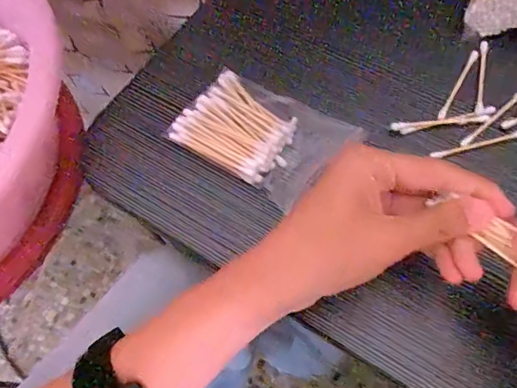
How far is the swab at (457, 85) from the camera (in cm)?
32.1
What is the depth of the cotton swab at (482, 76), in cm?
32.4
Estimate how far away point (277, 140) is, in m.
0.300
